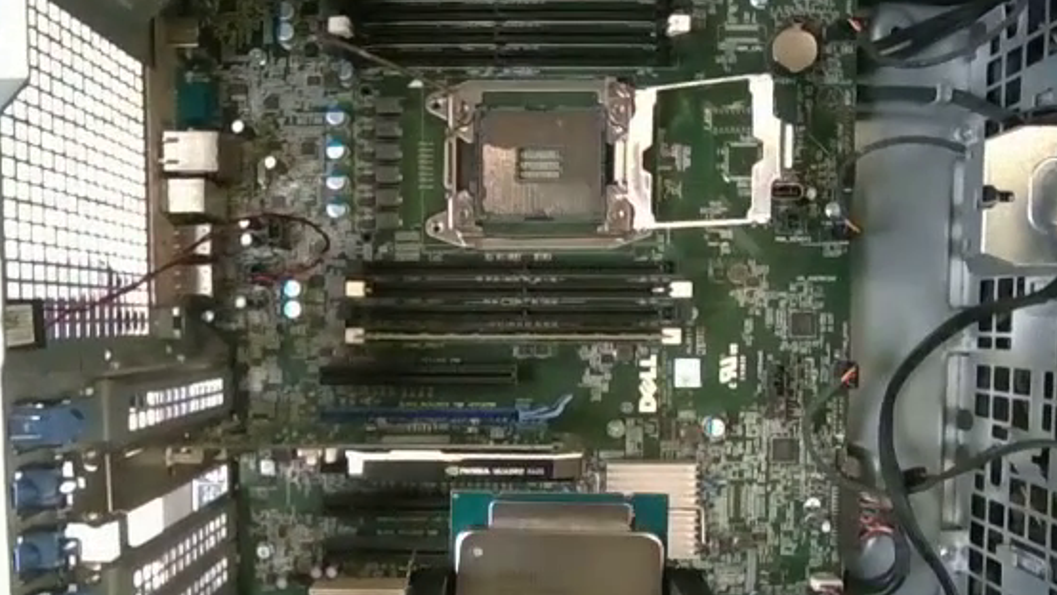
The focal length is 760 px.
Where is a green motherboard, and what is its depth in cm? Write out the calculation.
Location: (542, 256)
Edges: (238, 309), (848, 292)
Size in pixels = √((848 - 238)² + (309 - 292)²) = 610 px
Physical size ≈ 28.1 cm
Distance from the camera = focal length × physical size / size in pixels = 760 × 28.1 / 610 = 35.0 cm
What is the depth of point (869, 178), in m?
0.355
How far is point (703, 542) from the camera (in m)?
0.348
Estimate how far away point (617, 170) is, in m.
0.335
